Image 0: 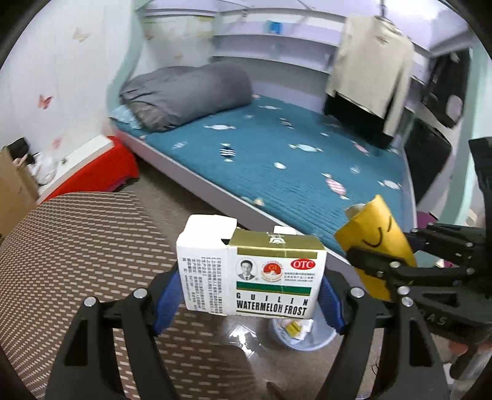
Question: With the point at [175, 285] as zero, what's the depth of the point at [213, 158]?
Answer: ~0.722 m.

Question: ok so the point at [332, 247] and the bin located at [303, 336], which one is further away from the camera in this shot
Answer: The bin located at [303, 336].

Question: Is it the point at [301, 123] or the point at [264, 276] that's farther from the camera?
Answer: The point at [301, 123].

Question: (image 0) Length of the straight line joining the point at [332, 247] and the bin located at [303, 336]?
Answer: ~0.477 m.

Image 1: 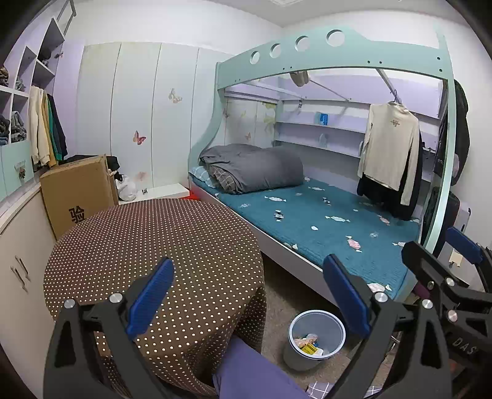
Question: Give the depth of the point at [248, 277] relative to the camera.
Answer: ~0.331 m.

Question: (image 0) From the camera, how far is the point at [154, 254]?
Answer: ~0.192 m.

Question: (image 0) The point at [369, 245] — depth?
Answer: ~0.124 m.

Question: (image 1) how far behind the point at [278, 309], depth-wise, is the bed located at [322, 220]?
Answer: ~0.161 m.

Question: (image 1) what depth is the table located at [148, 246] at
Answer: ~0.391 m.

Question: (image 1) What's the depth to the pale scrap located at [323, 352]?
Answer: ~0.680 m.

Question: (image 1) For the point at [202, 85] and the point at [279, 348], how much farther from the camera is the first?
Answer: ~0.831 m.

